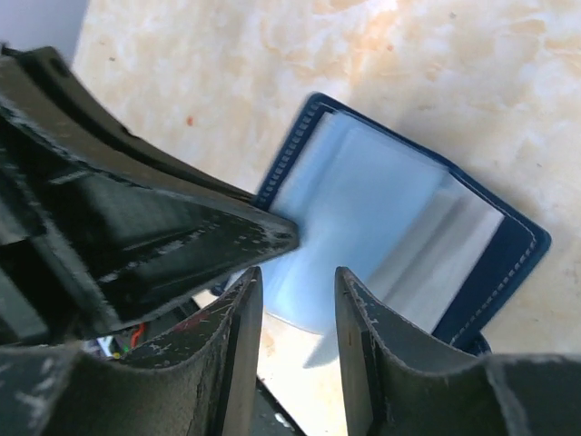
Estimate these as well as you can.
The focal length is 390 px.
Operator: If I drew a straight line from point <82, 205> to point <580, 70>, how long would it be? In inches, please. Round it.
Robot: Approximately 8 inches
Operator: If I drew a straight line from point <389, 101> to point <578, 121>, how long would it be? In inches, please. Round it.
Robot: Approximately 3 inches
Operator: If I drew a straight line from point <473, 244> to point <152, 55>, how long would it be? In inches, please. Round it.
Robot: Approximately 12 inches
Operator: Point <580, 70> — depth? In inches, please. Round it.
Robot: Approximately 6 inches
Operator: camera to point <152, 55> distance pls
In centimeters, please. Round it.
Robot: Approximately 35 centimeters
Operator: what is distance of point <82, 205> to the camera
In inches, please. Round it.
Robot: Approximately 6 inches
